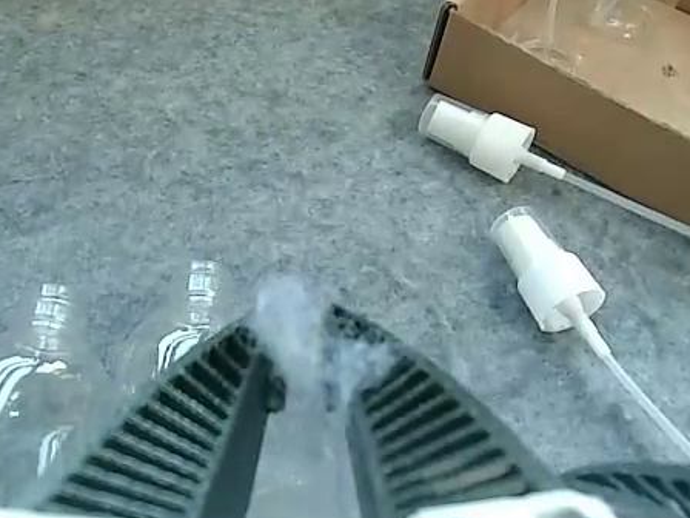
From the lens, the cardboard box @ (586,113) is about 25.3 centimeters away.
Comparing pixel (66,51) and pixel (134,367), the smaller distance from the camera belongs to pixel (134,367).
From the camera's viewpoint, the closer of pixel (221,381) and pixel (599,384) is pixel (221,381).
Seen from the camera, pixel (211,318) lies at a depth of 19.9 centimeters.
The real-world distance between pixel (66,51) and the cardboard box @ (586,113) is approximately 19.2 centimeters.
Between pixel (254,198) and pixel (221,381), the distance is 12.4 centimeters.
